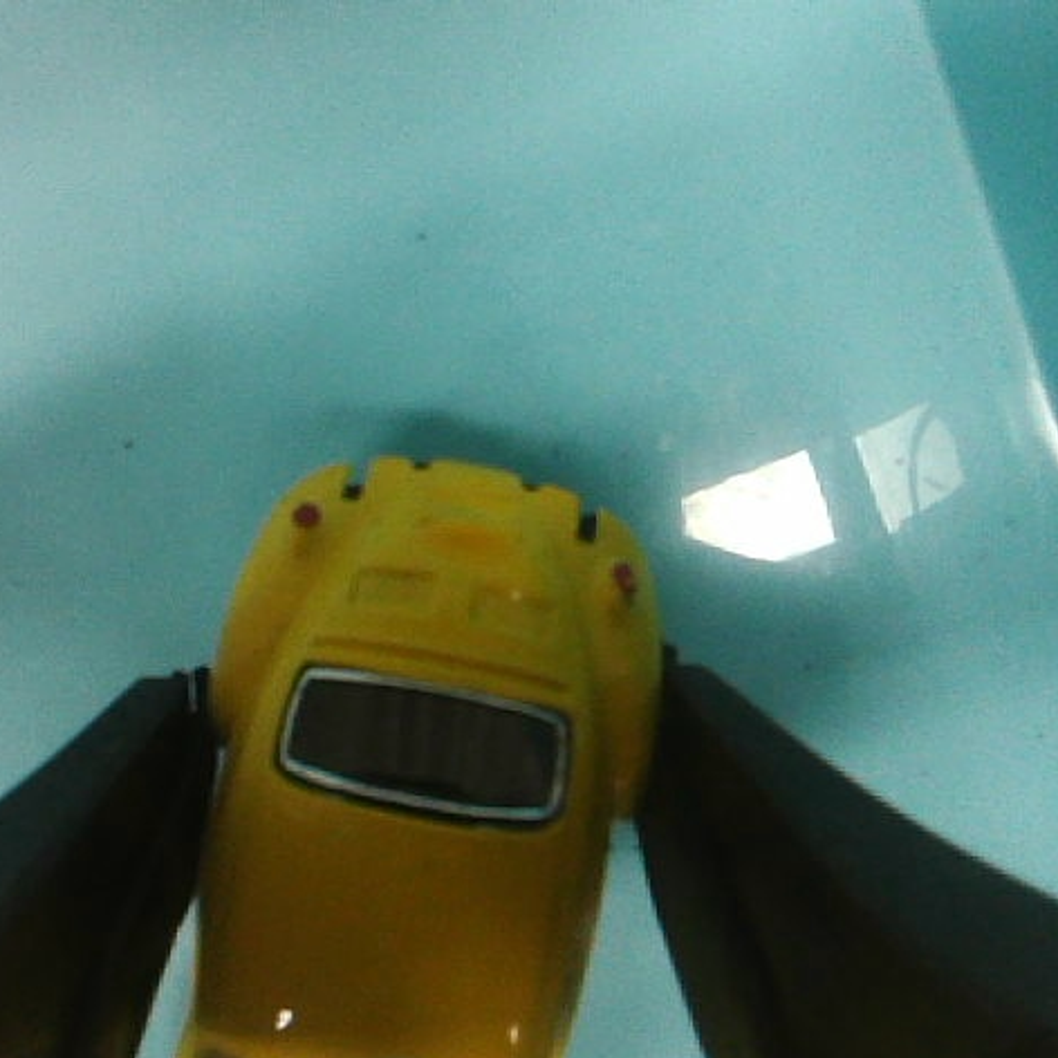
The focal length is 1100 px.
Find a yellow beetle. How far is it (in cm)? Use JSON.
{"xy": [438, 671], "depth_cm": 10.1}
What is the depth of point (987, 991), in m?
0.063
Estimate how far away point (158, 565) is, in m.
0.147
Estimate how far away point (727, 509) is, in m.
0.143
